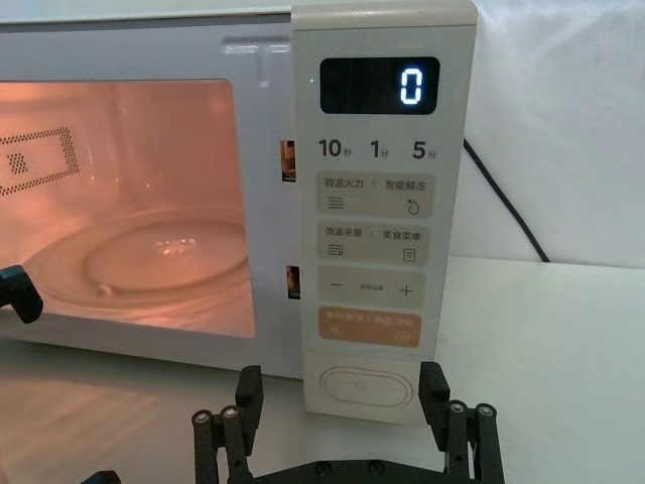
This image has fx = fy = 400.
**Question:** From the image, estimate how long the button at <353, 385> really is. Round it.
**Answer:** About 0.06 m.

**Question:** Which of the two, the button at <353, 385> or the display at <370, 85>, is further from the camera?
**Answer:** The button.

**Question:** The display at <370, 85> length? Round it.
**Answer:** About 0.05 m.

